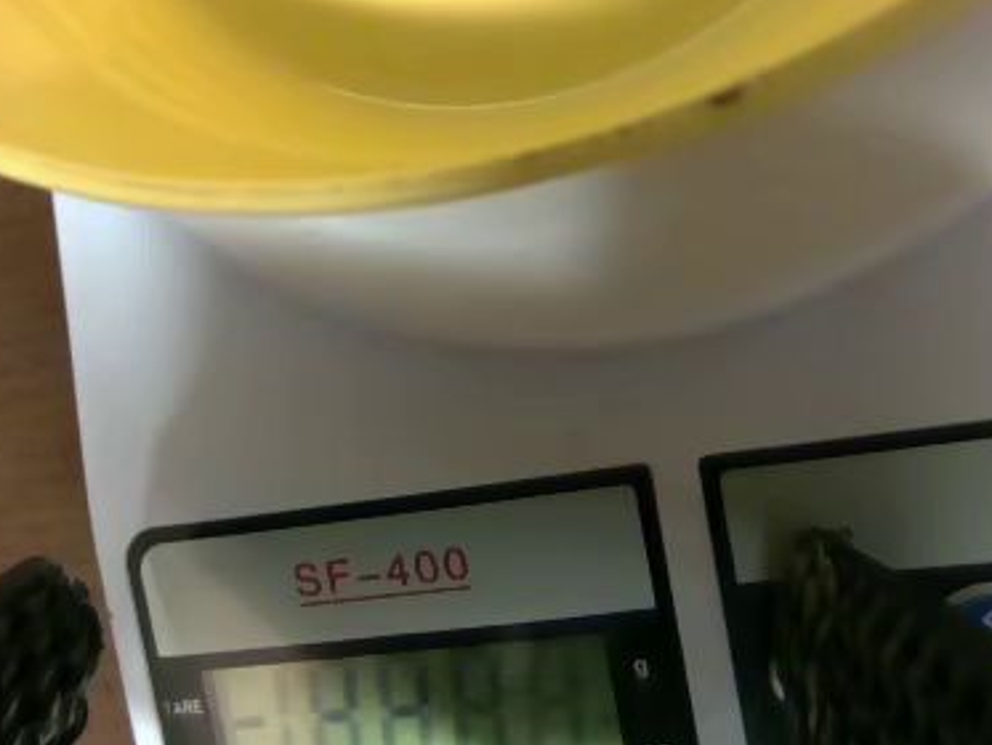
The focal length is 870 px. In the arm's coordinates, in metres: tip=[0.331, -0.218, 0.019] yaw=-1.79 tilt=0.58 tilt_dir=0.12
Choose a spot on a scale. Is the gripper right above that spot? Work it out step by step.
Scale: at (437, 549)
Where the gripper would land: (443, 585)
Error right in the image ~ -0.001 m
Error up in the image ~ 0.005 m
Image right, in the arm's axes = (cos(yaw), sin(yaw)) = (cos(-1.79), sin(-1.79)) = (-0.217, -0.976)
Image up, in the arm's axes = (-sin(yaw), cos(yaw)) = (0.976, -0.217)
Move = error right * image right + error up * image up = -0.001 * (-0.217, -0.976) + 0.005 * (0.976, -0.217) = (0.005, 0.000) m
Goal = tip + move = (0.331, -0.218) + (0.005, 0.000) = (0.336, -0.218) m
Length of the move = sqrt(0.005**2 + 0.000**2) = 0.005 m
Lined up (within 0.02 m)? 0.005 < 0.02, so yes
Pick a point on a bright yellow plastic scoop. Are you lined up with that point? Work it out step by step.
Bright yellow plastic scoop: at (211, 14)
Where the gripper would land: (443, 585)
Error right in the image ~ -0.022 m
Error up in the image ~ 0.064 m
Image right, in the arm's axes = (cos(yaw), sin(yaw)) = (cos(-1.79), sin(-1.79)) = (-0.217, -0.976)
Image up, in the arm's axes = (-sin(yaw), cos(yaw)) = (0.976, -0.217)
Move = error right * image right + error up * image up = -0.022 * (-0.217, -0.976) + 0.064 * (0.976, -0.217) = (0.067, 0.008) m
Goal = tip + move = (0.331, -0.218) + (0.067, 0.008) = (0.398, -0.210) m
Length of the move = sqrt(0.067**2 + 0.008**2) = 0.067 m
Lined up (within 0.02 m)? 0.067 >= 0.02, so no
